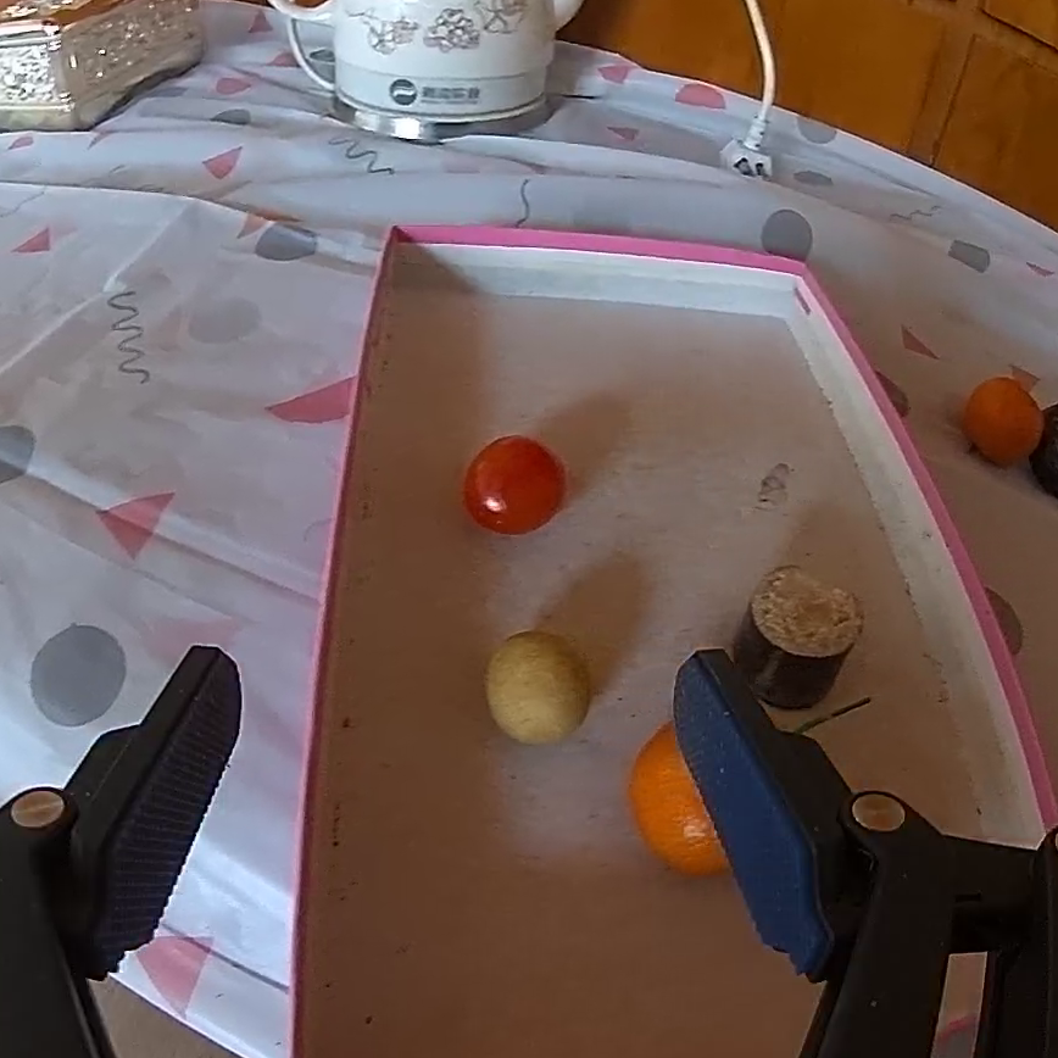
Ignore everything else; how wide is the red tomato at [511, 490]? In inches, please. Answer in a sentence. A grasp on the red tomato at [511, 490] requires a jaw opening of about 1.2 inches.
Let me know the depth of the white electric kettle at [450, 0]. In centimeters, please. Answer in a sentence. The distance from the camera to the white electric kettle at [450, 0] is 38.6 centimeters.
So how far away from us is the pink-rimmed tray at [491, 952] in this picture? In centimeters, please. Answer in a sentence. The pink-rimmed tray at [491, 952] appears at a camera distance of 14.3 centimeters.
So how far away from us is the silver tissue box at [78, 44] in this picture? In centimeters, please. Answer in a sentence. Relative to the camera, the silver tissue box at [78, 44] sits at a depth of 43.1 centimeters.
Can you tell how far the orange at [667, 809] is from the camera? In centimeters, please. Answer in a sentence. The orange at [667, 809] has a depth from the camera of 14.6 centimeters.
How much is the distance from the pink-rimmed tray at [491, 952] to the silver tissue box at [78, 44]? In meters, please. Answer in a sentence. The silver tissue box at [78, 44] lies at a distance from the pink-rimmed tray at [491, 952] of about 0.573 meters.
